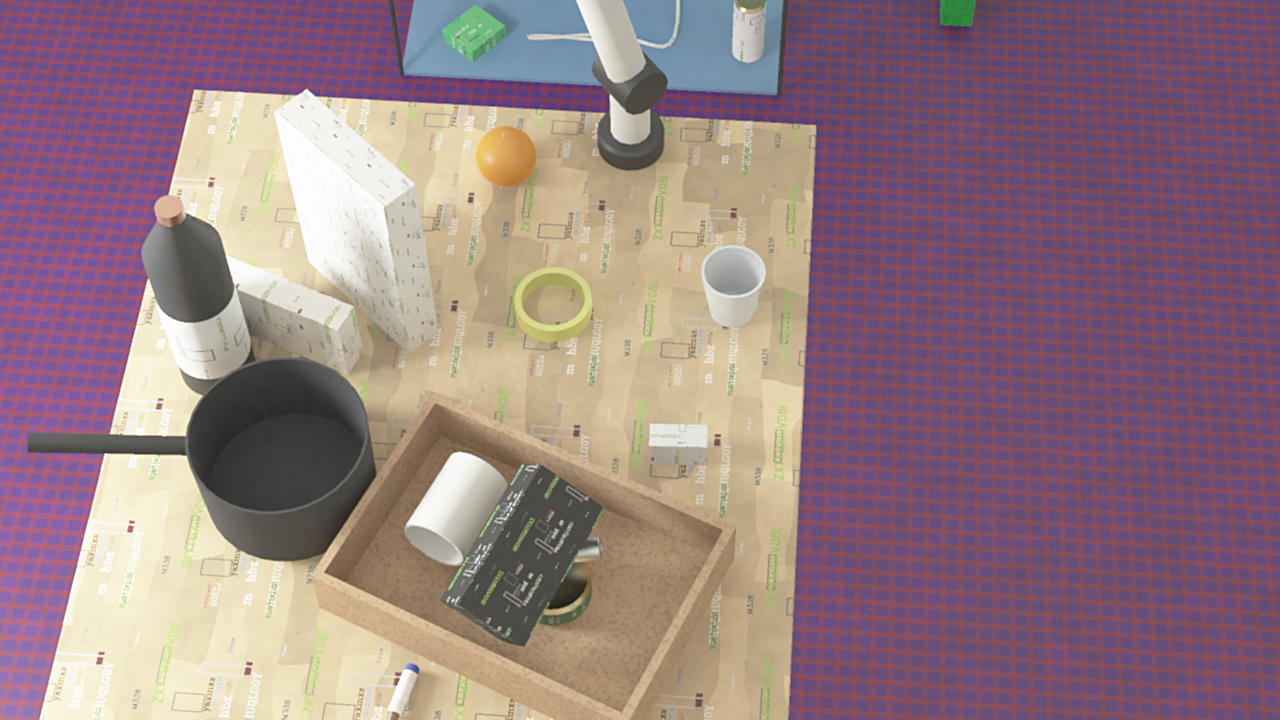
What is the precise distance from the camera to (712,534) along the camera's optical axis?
240.7 centimetres

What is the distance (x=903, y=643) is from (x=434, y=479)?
97.1 centimetres

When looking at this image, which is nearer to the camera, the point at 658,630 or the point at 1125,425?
the point at 658,630

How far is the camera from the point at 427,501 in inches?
94.46

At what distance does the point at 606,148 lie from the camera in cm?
272.7

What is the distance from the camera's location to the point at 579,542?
2337 mm

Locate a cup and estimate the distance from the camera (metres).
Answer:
[732,284], 2.634 metres

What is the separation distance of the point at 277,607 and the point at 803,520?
1101 mm

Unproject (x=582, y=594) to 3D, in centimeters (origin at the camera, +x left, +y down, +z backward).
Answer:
(6.2, 25.4, -238.6)

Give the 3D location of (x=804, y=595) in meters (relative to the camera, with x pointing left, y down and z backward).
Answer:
(-0.242, 0.347, -3.248)

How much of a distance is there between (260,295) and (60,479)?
3.211ft

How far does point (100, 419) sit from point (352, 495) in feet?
3.738

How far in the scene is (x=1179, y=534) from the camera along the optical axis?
10.818 feet

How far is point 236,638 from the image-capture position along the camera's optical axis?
7.884 ft

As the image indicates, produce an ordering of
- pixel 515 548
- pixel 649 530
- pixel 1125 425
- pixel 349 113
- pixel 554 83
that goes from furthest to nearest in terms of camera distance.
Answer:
pixel 554 83 > pixel 1125 425 > pixel 349 113 > pixel 649 530 > pixel 515 548

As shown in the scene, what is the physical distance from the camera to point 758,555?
8.048 ft

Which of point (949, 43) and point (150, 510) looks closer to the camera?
point (150, 510)

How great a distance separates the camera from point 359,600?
234.6 centimetres
